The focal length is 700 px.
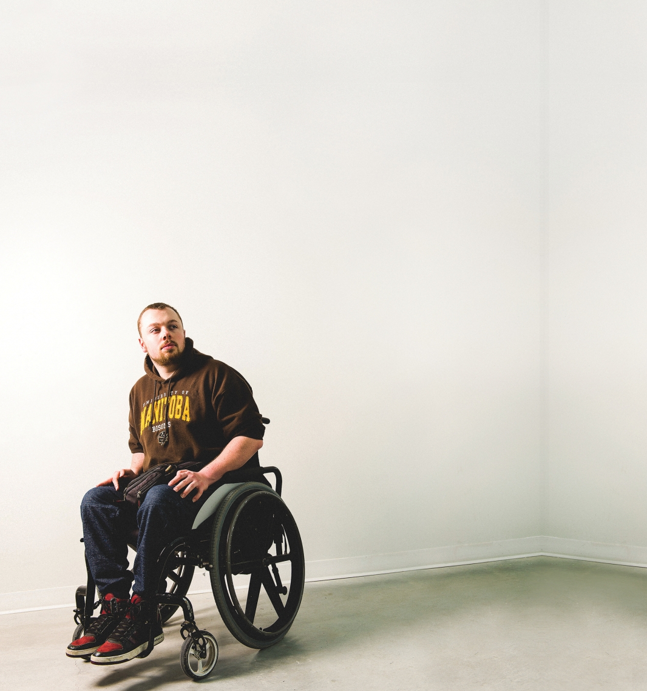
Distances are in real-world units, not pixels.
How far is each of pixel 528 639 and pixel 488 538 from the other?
116 centimetres

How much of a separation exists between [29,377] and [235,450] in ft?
4.04

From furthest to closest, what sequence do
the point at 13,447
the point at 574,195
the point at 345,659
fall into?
the point at 574,195 → the point at 13,447 → the point at 345,659

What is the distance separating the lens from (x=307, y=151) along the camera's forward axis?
11.0 ft

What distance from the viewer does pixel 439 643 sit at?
7.80ft

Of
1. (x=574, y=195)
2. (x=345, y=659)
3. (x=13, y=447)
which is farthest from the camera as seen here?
(x=574, y=195)

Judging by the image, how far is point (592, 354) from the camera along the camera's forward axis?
349 centimetres

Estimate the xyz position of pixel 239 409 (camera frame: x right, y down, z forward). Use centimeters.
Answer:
(-28, 22, 237)

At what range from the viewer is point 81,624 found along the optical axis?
230 centimetres

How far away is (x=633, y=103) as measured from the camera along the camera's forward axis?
132 inches

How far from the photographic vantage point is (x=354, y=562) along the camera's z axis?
335 cm

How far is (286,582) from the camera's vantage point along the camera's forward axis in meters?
3.25

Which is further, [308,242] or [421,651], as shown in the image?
[308,242]

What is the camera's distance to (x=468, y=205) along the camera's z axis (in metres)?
3.57

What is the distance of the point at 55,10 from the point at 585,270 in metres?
2.77

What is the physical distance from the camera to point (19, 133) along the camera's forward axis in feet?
9.92

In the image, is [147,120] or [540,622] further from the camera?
[147,120]

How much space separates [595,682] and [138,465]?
1.65 metres

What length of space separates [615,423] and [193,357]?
6.98ft

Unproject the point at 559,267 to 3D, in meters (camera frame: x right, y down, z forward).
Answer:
(1.23, -0.40, 3.63)

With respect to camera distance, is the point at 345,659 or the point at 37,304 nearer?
the point at 345,659

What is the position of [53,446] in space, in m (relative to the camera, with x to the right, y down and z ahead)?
(-1.17, 0.44, 3.04)

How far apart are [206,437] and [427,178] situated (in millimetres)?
1871
